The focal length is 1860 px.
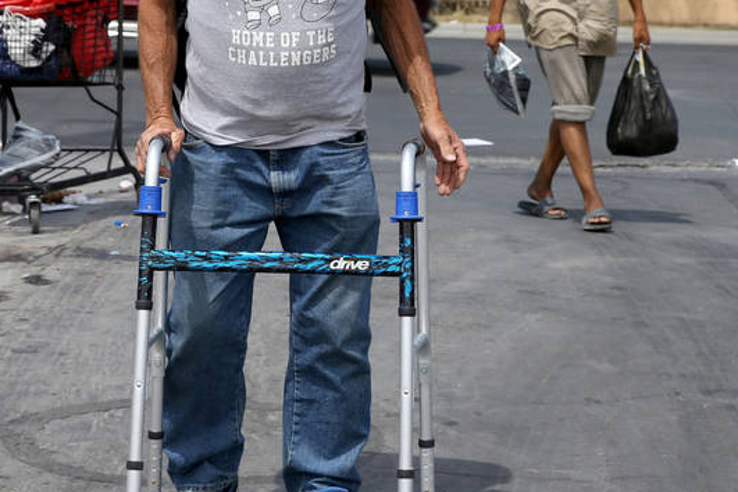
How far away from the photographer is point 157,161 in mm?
3936

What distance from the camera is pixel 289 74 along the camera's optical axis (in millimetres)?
4069

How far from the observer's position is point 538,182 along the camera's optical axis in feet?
29.3

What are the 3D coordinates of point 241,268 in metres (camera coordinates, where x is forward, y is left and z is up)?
(3.78, 0.26, -0.05)

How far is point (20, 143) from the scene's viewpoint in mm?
8981

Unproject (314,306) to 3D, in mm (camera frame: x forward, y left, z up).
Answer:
(4198, 122, -136)

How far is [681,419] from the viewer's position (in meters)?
5.53

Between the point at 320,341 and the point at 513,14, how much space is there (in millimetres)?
23385

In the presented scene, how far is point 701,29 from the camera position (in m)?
26.0

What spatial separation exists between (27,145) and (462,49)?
35.0 feet

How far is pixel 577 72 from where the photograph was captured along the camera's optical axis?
27.8ft

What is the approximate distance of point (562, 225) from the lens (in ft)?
28.7

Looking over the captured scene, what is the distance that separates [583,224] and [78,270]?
2.48m

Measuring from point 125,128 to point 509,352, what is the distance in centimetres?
643

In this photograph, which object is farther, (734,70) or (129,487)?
(734,70)

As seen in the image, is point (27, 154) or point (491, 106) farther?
point (491, 106)

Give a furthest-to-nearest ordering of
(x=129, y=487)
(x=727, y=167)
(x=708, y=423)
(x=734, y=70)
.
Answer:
1. (x=734, y=70)
2. (x=727, y=167)
3. (x=708, y=423)
4. (x=129, y=487)

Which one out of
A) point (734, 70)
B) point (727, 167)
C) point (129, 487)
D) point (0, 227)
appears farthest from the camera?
point (734, 70)

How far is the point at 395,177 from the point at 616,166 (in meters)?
1.75

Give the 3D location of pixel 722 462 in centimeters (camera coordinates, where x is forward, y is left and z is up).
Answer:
(512, -96, -59)

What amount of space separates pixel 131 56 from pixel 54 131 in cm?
68

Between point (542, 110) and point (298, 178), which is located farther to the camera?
point (542, 110)

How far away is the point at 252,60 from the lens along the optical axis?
160 inches
